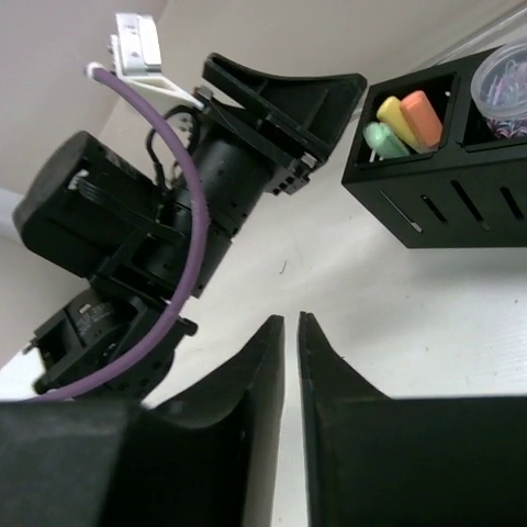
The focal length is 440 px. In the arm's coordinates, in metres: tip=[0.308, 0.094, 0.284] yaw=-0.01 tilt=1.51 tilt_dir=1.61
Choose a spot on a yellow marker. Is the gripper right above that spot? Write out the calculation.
Yellow marker: at (389, 114)
Spot straight below the gripper: (521, 453)
Gap right in the picture ~ -0.001 m
Gap up in the picture ~ 0.256 m
Picture right, in the arm's axes = (cos(yaw), sin(yaw)) = (cos(-0.01), sin(-0.01)) = (1.000, -0.010)
Picture up, in the arm's axes = (-sin(yaw), cos(yaw)) = (0.010, 1.000)
Move = gap right * picture right + gap up * picture up = -0.001 * (1.000, -0.010) + 0.256 * (0.010, 1.000) = (0.002, 0.256) m
New position = tip + move = (0.308, 0.094) + (0.002, 0.256) = (0.310, 0.350) m
Distance to move = sqrt(0.002**2 + 0.256**2) = 0.256 m
Lined up (within 0.02 m)? 0.256 >= 0.02, so no
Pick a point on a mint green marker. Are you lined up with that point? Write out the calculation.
Mint green marker: at (379, 136)
Spot straight below the gripper: (521, 453)
Gap right in the picture ~ -0.012 m
Gap up in the picture ~ 0.234 m
Picture right, in the arm's axes = (cos(yaw), sin(yaw)) = (cos(-0.01), sin(-0.01)) = (1.000, -0.010)
Picture up, in the arm's axes = (-sin(yaw), cos(yaw)) = (0.010, 1.000)
Move = gap right * picture right + gap up * picture up = -0.012 * (1.000, -0.010) + 0.234 * (0.010, 1.000) = (-0.010, 0.234) m
New position = tip + move = (0.308, 0.094) + (-0.010, 0.234) = (0.298, 0.328) m
Distance to move = sqrt((-0.010)**2 + 0.234**2) = 0.234 m
Lined up (within 0.02 m)? 0.234 >= 0.02, so no
